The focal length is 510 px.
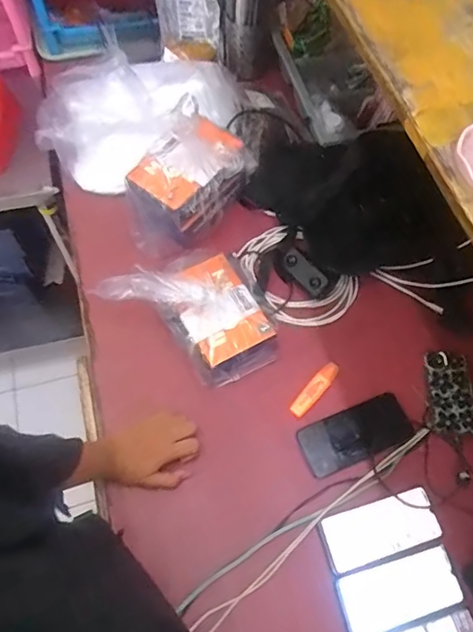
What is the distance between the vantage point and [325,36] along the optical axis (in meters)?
1.040

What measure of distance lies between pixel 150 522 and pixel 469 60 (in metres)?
0.672

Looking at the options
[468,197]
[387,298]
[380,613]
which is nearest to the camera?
[468,197]

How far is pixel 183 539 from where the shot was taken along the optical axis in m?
0.676

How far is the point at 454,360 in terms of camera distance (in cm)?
79.5

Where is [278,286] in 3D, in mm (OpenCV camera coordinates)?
(76, -52, 873)

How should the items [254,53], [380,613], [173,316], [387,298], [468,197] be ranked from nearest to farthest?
1. [468,197]
2. [380,613]
3. [173,316]
4. [387,298]
5. [254,53]

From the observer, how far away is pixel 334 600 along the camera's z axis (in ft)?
2.081

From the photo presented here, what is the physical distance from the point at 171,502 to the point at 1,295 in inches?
45.65

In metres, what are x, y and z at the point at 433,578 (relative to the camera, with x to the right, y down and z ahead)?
(0.263, 0.350, 0.645)

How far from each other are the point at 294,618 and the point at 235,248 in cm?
60.1

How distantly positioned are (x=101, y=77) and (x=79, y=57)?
0.167 m

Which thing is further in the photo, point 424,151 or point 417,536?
point 417,536

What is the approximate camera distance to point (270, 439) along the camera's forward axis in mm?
756

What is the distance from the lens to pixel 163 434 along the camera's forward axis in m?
0.717

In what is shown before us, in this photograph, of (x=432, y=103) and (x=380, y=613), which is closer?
(x=432, y=103)

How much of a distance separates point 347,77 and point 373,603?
973 millimetres

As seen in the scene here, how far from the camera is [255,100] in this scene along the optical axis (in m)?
1.077

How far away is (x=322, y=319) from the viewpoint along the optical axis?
2.817 feet

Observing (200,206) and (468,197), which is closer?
(468,197)

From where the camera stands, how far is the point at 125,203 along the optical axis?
99.4 cm

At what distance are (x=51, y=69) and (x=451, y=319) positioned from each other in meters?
1.021

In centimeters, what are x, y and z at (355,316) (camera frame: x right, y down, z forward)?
(20.9, 0.1, 85.6)
